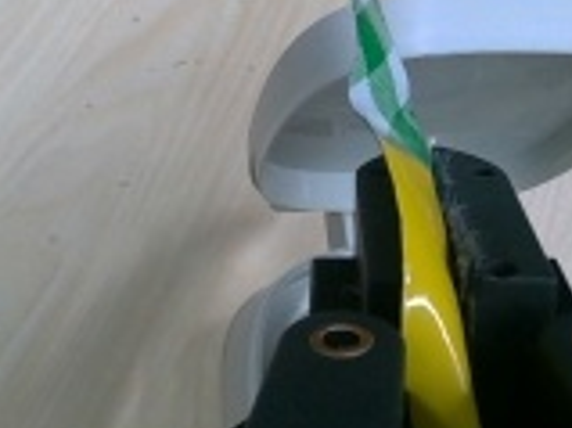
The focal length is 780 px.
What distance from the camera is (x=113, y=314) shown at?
0.886ft

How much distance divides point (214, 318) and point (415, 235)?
0.196m

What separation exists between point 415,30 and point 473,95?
51 millimetres

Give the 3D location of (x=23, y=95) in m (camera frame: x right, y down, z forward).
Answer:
(-0.092, -0.042, 0.283)

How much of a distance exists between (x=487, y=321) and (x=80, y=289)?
0.211m

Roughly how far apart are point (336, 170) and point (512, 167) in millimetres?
43

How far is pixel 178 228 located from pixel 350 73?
0.191 metres

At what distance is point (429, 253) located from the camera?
86 millimetres

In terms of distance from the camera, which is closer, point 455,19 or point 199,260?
point 455,19

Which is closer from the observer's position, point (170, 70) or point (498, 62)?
point (498, 62)

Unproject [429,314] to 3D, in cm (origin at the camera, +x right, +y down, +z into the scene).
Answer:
(1.5, 1.0, 8.1)

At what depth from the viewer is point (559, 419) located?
0.065 m

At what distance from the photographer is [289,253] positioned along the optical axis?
28.8 centimetres

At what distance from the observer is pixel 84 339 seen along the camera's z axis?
0.874 feet

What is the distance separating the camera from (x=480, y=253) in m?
0.082

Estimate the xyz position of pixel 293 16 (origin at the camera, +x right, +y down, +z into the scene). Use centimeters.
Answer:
(0.3, -8.0, 31.4)

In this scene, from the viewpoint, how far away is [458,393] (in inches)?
3.06

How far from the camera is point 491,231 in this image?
86 millimetres

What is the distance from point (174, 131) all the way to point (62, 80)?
1.71 inches

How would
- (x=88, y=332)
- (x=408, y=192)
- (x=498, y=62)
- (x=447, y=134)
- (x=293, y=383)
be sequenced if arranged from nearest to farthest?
(x=293, y=383), (x=408, y=192), (x=498, y=62), (x=447, y=134), (x=88, y=332)

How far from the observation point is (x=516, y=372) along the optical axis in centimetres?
7.9

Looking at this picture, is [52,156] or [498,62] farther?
[52,156]

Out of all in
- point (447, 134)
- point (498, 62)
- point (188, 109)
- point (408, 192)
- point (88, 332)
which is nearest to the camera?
point (408, 192)
